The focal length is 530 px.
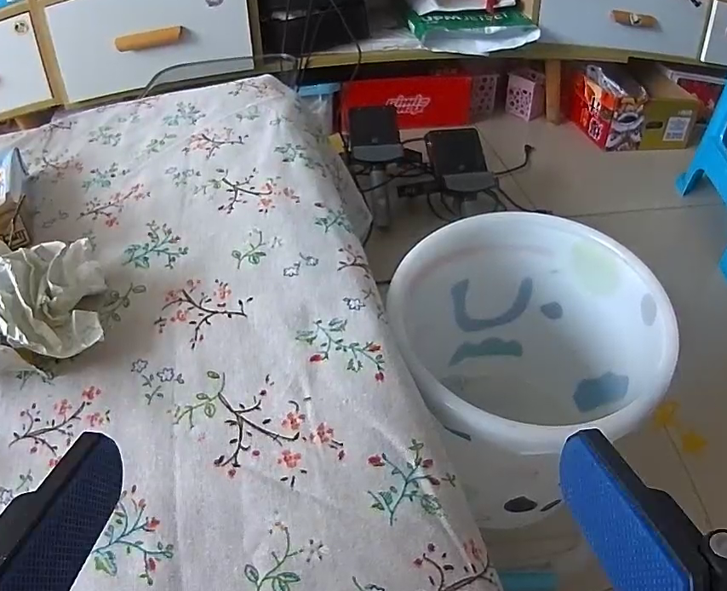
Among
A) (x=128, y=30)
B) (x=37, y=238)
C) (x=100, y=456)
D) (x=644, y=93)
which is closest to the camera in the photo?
(x=100, y=456)

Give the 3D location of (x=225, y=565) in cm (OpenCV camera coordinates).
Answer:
(-5.6, 11.1, 19.1)

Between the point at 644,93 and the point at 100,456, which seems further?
the point at 644,93

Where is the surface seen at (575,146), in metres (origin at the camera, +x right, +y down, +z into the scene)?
(0.467, -0.324, 1.055)

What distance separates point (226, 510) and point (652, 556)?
184 millimetres

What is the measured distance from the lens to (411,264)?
34.3 centimetres

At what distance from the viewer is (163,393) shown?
10.01 inches

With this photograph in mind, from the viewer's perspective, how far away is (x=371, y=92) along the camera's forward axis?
1.013 meters

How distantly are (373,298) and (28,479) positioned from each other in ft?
0.709

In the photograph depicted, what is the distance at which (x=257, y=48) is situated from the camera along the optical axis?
2.781ft

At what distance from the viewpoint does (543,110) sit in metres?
1.123

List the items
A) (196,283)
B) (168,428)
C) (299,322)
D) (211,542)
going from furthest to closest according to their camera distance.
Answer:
(196,283), (299,322), (168,428), (211,542)

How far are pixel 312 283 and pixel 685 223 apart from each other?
87.8 centimetres

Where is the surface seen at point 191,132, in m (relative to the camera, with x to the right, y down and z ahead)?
(-0.156, -0.149, 0.448)

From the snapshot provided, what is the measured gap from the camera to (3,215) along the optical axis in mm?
320

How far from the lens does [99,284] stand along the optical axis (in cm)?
29.0

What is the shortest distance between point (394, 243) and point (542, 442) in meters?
0.605

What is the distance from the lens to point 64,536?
0.251 feet

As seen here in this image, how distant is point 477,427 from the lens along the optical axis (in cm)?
25.7

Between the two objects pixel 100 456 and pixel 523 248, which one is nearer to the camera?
pixel 100 456

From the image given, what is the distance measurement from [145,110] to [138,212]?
0.191 m

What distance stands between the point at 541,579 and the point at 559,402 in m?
0.161
